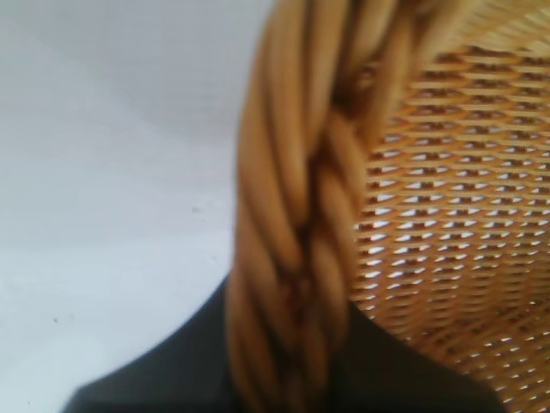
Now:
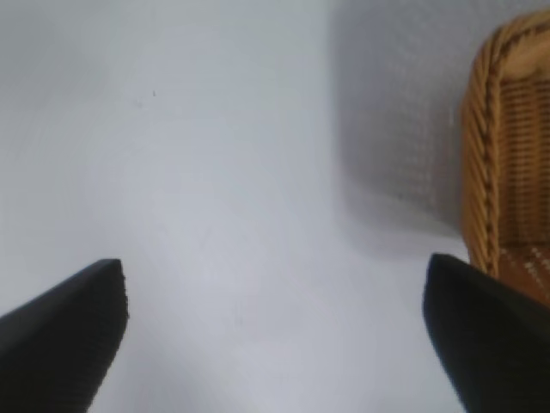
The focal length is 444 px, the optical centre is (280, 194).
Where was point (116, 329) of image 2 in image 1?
on the gripper
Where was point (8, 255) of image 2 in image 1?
out of view
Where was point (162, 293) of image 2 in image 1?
out of view
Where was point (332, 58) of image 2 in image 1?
out of view
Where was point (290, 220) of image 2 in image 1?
[5, 214]
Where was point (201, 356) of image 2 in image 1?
out of view
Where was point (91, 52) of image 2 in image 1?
out of view
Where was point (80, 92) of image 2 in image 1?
out of view
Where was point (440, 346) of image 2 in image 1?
on the gripper
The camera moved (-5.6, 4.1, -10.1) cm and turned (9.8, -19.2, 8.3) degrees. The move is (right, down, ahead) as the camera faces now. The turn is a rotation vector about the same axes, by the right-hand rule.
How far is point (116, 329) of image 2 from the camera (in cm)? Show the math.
Same point in image 1: it moves with the camera, so can't triangulate
Estimated depth ≈ 11.7 cm
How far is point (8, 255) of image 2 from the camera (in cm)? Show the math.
Same point in image 1: out of view, so can't triangulate
Estimated depth ≈ 33.6 cm
